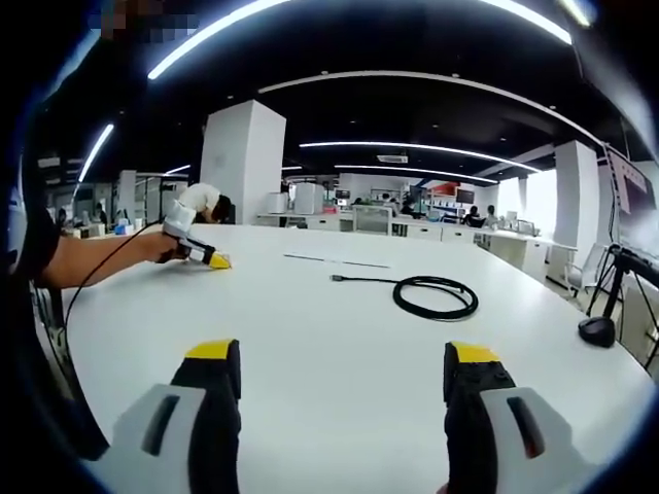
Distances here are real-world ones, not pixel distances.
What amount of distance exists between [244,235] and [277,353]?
0.850 m

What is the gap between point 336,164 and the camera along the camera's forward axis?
545.5 centimetres

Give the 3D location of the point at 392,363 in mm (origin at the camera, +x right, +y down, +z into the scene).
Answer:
(52, 111, 194)

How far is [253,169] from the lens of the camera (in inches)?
113.24

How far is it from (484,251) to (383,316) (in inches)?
31.38

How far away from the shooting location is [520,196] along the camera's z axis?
176.62 inches

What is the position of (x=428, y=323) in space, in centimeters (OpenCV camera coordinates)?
(12.1, 9.8, 27.1)

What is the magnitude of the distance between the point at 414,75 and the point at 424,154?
11.320 feet

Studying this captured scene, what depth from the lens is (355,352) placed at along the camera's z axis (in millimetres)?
213

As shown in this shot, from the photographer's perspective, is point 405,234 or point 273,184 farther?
point 273,184

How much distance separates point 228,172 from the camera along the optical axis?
9.060 ft

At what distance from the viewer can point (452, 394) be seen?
2.75 inches

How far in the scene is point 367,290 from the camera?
38.8 centimetres

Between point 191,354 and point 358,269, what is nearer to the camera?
point 191,354

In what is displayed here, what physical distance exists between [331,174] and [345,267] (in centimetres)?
533.7

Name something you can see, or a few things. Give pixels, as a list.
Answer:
- cable [434, 295]

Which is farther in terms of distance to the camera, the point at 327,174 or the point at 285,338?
the point at 327,174

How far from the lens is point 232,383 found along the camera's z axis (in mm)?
73
